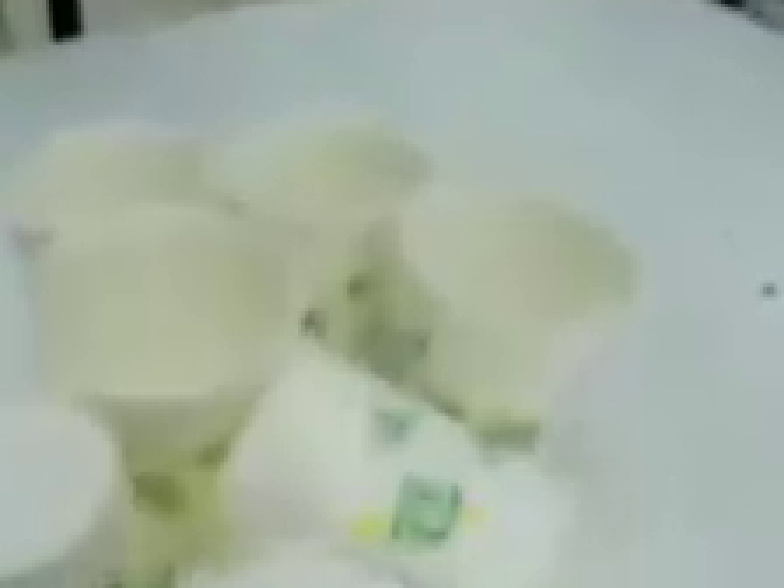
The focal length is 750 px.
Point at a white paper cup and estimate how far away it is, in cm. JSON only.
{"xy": [502, 288], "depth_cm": 19.3}
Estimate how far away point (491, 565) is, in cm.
16.4
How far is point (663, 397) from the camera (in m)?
0.274
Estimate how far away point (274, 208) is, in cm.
21.9
